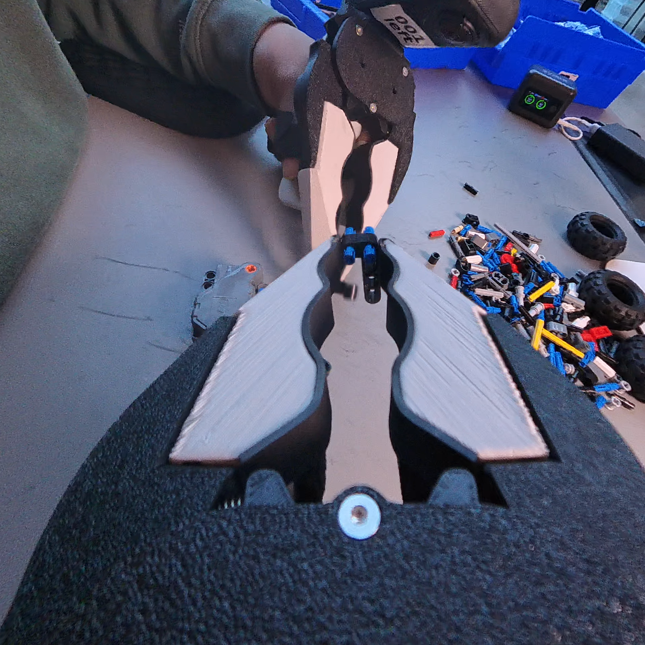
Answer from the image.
**Question:** For this image, determine the depth of pixel <280, 373>. A rough figure will do.
**Answer:** 8 centimetres

**Question:** How far back from the lens is pixel <589, 67>? A rough figure will do.
**Answer:** 51 centimetres

**Question:** Give the depth of pixel <246, 183> relative to the camera. A rough figure will do.
**Answer:** 30 centimetres

**Question:** I want to know how far pixel <138, 91> is from the camera. A rough figure will do.
**Answer:** 31 centimetres

**Question:** Please give distance of pixel <246, 183> from pixel <418, 191>. A rough figure will do.
**Answer:** 16 centimetres

**Question:** What's the distance from my viewpoint to pixel <418, 191>? A rough figure will do.
**Answer:** 34 centimetres

**Question:** I'm trying to figure out if pixel <563, 568> or pixel <200, 267> is closer to the camera. Which?
**Answer:** Pixel <563, 568>

**Question:** Pixel <138, 91> and pixel <200, 267>: distance? A rough figure will do.
**Answer:** 19 centimetres

